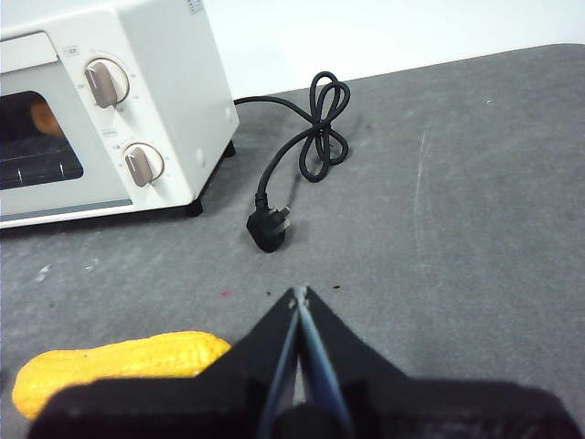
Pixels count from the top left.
Distance (the potato at (44,117), the black plug at (269,227)): 8.8 inches
distance from camera to point (61,198): 16.4 inches
point (69,346) distance from lens: 12.2 inches
foreground pick, the potato at (44,117) vs point (315,179): the potato at (44,117)
